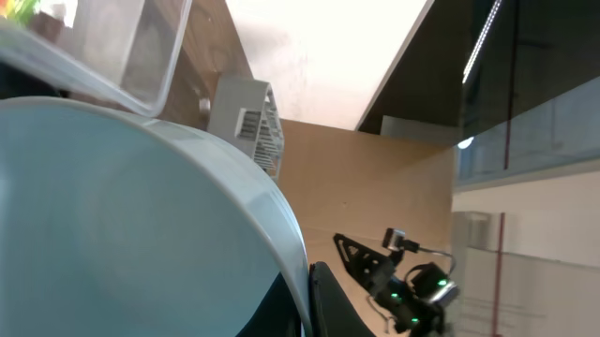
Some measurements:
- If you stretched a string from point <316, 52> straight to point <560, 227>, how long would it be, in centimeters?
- About 256.7 centimeters.
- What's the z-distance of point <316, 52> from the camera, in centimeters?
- About 71.2 centimeters.
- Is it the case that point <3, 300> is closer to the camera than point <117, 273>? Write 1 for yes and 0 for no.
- 1
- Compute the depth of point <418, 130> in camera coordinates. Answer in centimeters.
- About 128.9 centimeters.
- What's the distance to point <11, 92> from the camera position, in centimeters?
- About 20.2 centimeters.
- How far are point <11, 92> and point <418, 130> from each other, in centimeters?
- About 129.0 centimeters.
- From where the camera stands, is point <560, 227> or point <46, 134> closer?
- Point <46, 134>.
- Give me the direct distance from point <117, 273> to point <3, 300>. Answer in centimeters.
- About 3.4 centimeters.
